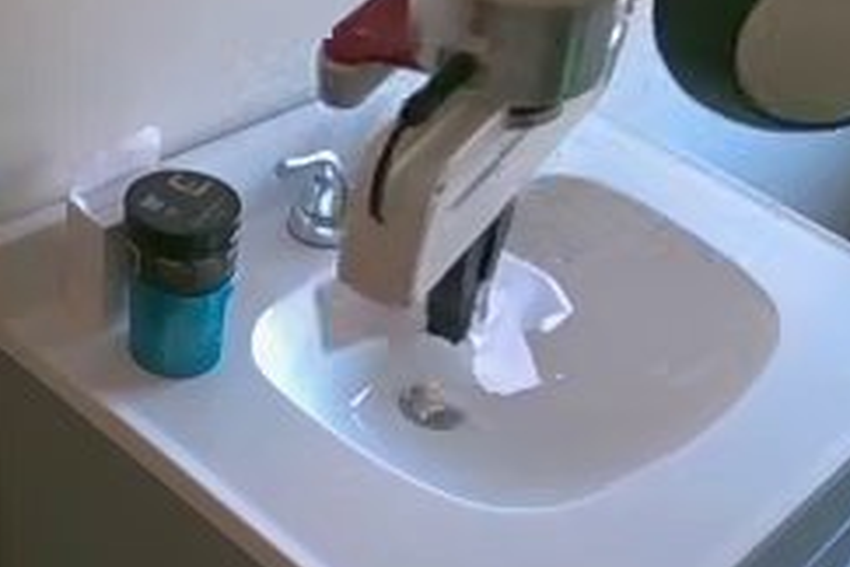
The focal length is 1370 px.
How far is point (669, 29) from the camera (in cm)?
45.8
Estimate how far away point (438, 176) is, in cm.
54.5
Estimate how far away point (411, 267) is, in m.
0.568
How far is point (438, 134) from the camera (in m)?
0.552
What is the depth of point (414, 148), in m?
0.544
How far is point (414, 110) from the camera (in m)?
0.532
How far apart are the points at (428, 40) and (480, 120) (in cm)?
3.9
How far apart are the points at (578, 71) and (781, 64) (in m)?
0.130
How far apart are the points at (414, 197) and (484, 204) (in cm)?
7.5
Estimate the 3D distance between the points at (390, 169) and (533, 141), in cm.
12.0
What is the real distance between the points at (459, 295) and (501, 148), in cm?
10.0
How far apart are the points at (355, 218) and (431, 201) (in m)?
0.035
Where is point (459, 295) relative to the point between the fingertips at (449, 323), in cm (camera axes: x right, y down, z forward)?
0.2, -1.1, -3.8
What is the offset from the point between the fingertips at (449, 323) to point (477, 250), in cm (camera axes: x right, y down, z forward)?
0.8, -3.1, -6.1
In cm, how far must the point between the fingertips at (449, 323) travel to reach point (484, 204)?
12.0
